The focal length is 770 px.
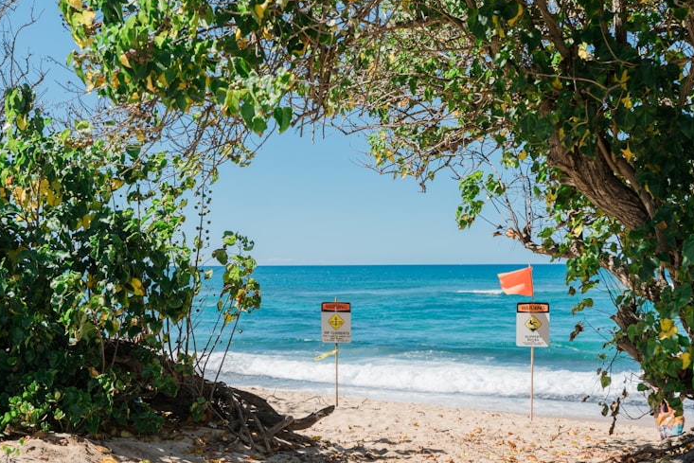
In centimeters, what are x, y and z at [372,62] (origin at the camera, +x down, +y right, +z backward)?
(-140, 21, -631)

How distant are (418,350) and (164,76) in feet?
73.1

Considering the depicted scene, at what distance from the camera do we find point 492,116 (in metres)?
5.01

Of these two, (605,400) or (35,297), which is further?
(605,400)

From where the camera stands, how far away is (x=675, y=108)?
4.75m

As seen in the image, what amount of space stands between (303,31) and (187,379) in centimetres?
397

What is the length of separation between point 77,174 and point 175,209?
929 mm

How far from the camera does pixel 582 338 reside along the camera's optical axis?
2667 centimetres

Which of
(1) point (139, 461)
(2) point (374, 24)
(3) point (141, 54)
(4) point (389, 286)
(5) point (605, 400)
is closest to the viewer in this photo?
(3) point (141, 54)

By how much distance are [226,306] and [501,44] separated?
3.84 metres

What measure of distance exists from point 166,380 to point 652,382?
3.85 meters

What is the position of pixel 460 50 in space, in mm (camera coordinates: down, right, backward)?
(-1313, 825, -5511)

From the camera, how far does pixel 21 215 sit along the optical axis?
6407 mm

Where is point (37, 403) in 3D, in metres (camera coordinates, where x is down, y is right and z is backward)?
(1.31, -2.35, -5.98)

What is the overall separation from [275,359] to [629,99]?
1903 cm

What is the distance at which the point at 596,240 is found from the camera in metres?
6.49

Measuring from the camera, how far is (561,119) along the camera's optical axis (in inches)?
180

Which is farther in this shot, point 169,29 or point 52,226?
point 52,226

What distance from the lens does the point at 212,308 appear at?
34.5 m

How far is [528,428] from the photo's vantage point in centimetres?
918

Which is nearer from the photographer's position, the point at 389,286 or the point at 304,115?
the point at 304,115

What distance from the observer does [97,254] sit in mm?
6009

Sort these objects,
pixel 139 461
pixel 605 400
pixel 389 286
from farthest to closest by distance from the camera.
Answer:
pixel 389 286, pixel 605 400, pixel 139 461
